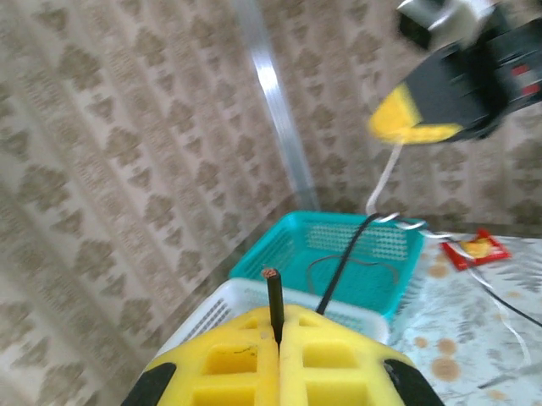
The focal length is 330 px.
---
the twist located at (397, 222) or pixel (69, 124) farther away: twist located at (397, 222)
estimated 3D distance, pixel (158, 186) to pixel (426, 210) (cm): 63.5
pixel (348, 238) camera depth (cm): 77.1
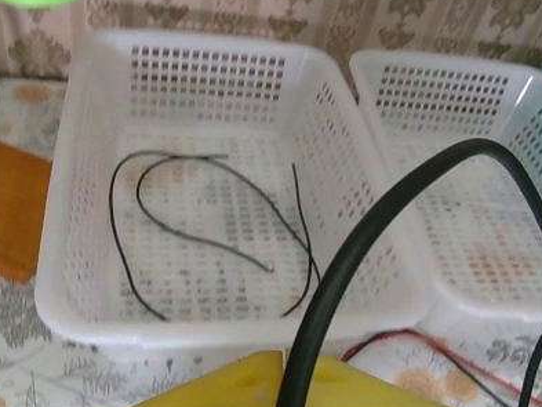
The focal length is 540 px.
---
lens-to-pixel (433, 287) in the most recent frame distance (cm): 38.8
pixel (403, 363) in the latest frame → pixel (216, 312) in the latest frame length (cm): 16.4
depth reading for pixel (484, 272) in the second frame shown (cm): 53.9
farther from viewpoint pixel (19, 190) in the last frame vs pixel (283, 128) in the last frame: pixel (283, 128) in the last frame
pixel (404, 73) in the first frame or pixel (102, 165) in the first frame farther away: pixel (404, 73) in the first frame
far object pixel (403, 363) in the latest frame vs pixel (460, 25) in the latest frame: pixel (460, 25) in the latest frame
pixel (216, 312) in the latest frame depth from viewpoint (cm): 45.2
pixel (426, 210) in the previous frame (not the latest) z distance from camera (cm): 82.2
